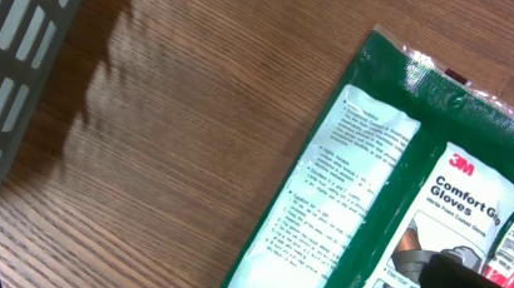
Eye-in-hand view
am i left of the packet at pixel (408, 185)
Yes.
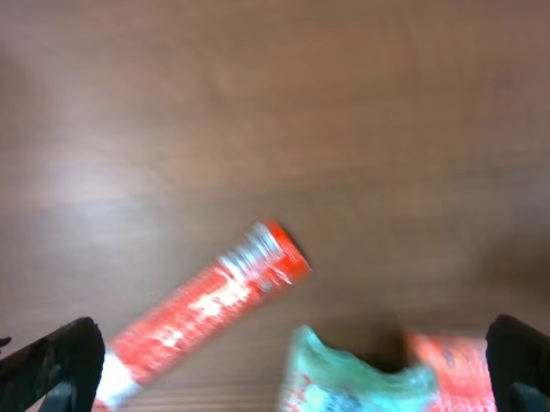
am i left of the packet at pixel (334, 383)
Yes.
